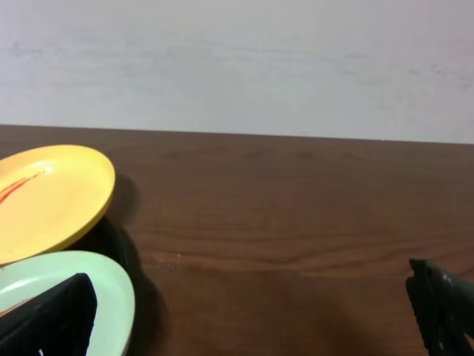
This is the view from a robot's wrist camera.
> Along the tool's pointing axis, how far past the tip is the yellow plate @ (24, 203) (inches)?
around 9.6 in
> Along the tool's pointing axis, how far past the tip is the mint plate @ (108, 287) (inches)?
around 5.0 in
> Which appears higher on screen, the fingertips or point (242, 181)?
point (242, 181)
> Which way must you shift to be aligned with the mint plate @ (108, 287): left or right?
left
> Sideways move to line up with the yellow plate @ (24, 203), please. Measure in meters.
0.252 m to the left
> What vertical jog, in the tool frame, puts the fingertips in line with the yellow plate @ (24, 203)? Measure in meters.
0.107 m down
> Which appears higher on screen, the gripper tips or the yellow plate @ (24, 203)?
the yellow plate @ (24, 203)
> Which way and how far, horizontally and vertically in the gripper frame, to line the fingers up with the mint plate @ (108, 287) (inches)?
4.4 in to the left and 4.7 in down
